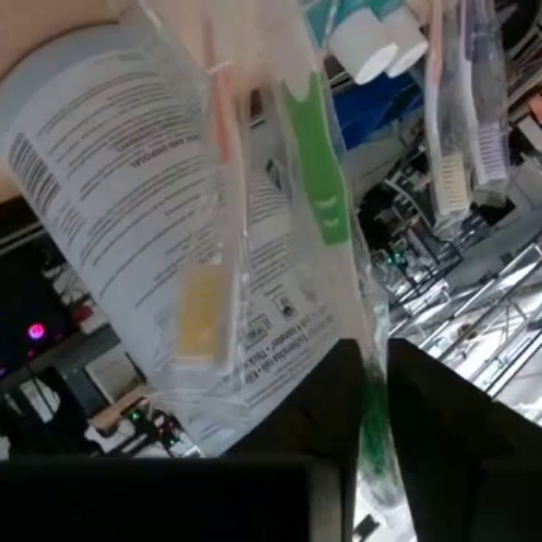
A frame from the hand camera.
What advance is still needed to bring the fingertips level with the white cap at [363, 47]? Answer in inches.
About 4.6 in.
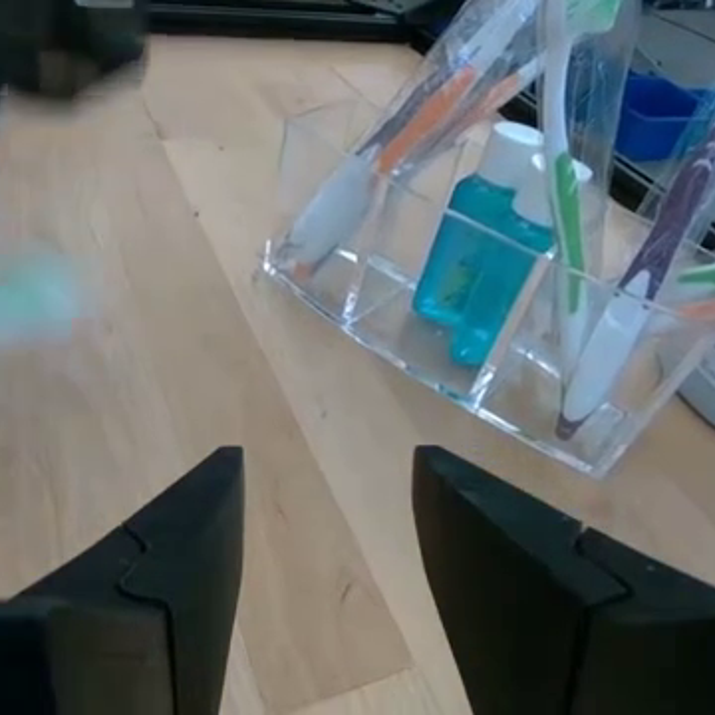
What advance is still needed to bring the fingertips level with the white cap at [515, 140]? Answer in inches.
About 6.6 in.
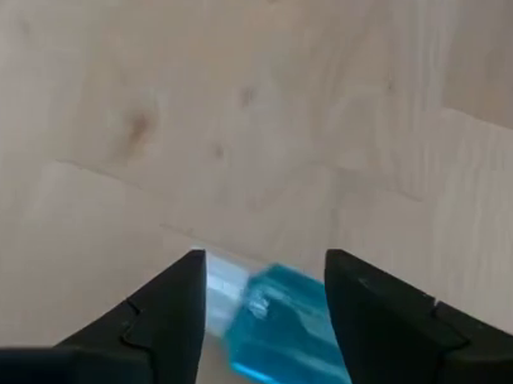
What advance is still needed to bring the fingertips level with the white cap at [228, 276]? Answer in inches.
About 0.9 in.
